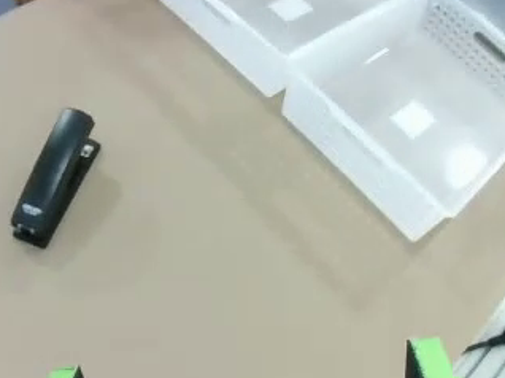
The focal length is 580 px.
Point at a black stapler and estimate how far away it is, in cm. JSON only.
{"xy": [67, 158], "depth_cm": 47.9}
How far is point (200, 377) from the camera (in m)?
0.449
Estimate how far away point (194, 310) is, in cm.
47.7
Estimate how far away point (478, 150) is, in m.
0.606
